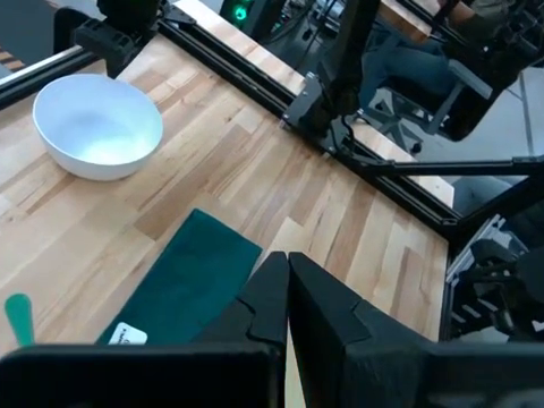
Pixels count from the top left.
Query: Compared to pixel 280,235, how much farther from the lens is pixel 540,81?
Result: 435.4 cm
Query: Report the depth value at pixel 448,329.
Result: 63.0 cm
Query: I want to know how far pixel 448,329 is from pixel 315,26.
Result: 263.3 cm
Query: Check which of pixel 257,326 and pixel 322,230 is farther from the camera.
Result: Pixel 322,230
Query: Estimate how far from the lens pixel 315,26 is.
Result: 276.3 cm
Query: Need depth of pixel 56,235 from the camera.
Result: 42.7 cm
